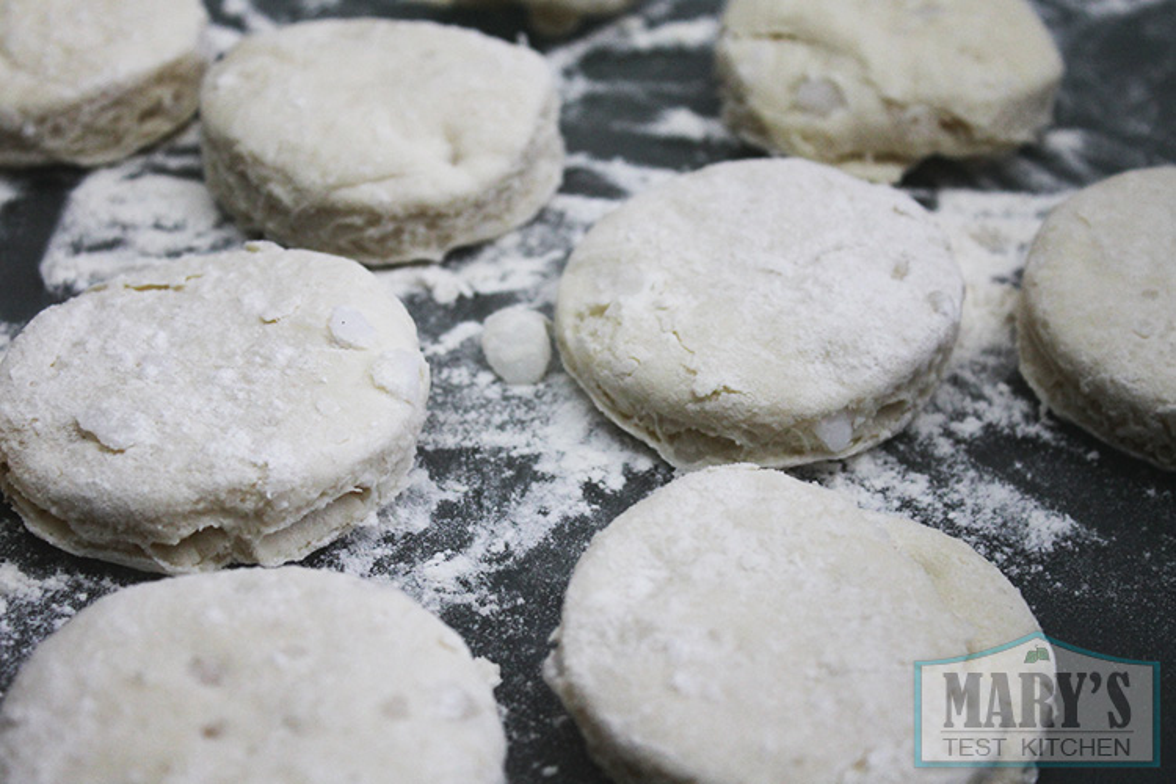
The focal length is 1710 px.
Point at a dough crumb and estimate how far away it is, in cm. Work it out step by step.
Location: (518, 345)
Edges: (505, 308), (530, 383)
Size in the image = √((530 − 505)² + (383 − 308)²) = 79 px
Actual size ≈ 1.3 cm
Depth = focal length × actual size ÷ size in the image = 1710 × 1.3 ÷ 79 = 28.1 cm
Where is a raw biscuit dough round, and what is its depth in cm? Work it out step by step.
Location: (759, 312)
Edges: (555, 325), (960, 300)
Size in the image = √((960 − 555)² + (325 − 300)²) = 406 px
Actual size ≈ 6.2 cm
Depth = focal length × actual size ÷ size in the image = 1710 × 6.2 ÷ 406 = 26.1 cm
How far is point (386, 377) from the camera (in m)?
0.250
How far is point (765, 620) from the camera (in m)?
0.223
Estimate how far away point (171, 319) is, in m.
0.257
